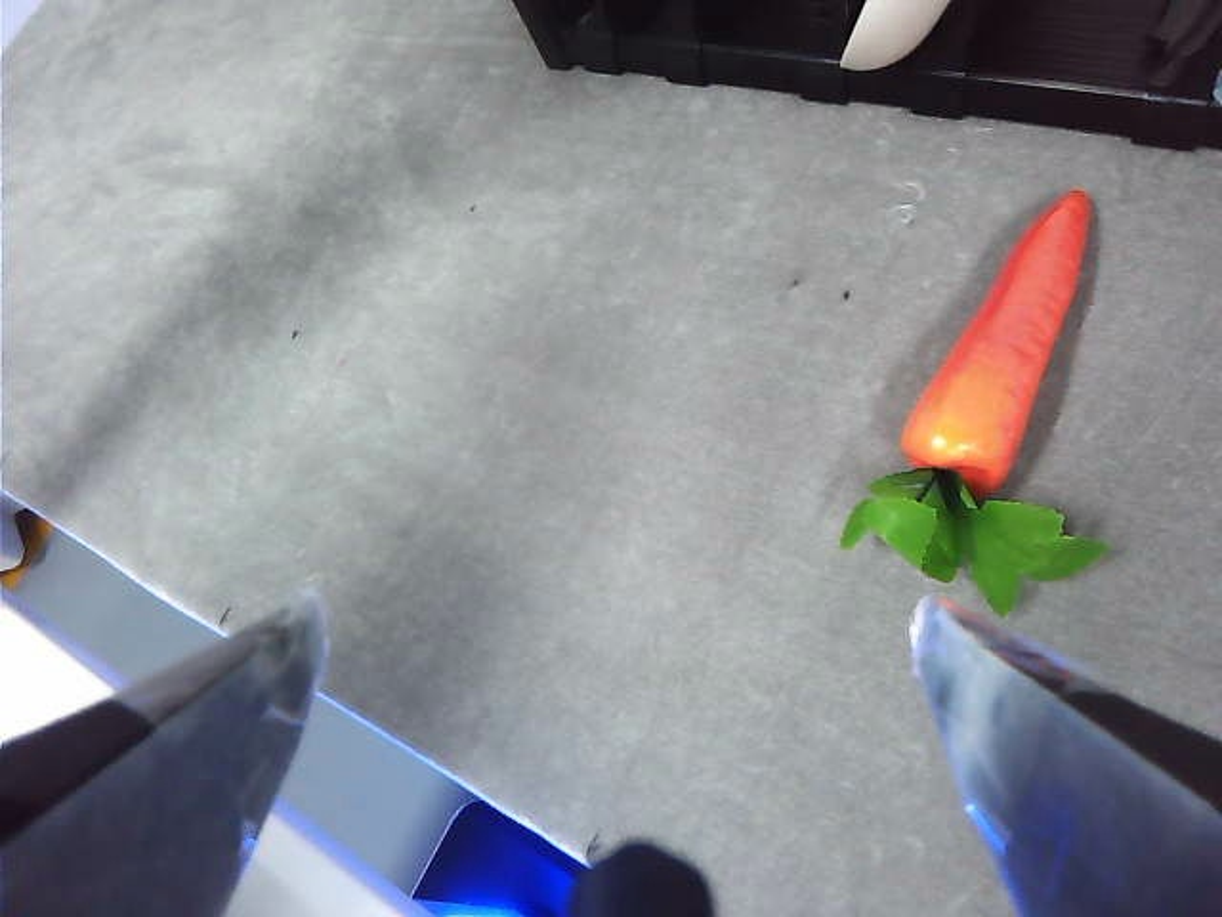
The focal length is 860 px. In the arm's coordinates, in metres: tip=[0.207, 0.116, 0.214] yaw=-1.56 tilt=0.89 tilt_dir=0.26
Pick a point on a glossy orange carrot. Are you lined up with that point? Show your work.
Glossy orange carrot: at (999, 352)
Going straight down, the gripper lands at: (789, 787)
Gap right in the image ≈ 0.094 m
Gap up in the image ≈ 0.142 m
Image right, in the arm's axes = (cos(yaw), sin(yaw)) = (cos(-1.56), sin(-1.56)) = (0.011, -1.000)
Image up, in the arm's axes = (-sin(yaw), cos(yaw)) = (1.000, 0.011)
Move = gap right × image right + gap up × image up = 0.094 × (0.011, -1.000) + 0.142 × (1.000, 0.011) = (0.143, -0.092) m
New position = tip + move = (0.207, 0.116) + (0.143, -0.092) = (0.350, 0.024) m
Length of the move = √(0.143² + (-0.092)²) = 0.170 m
Lined up (within 0.02 m)? 0.170 ≥ 0.02, so no
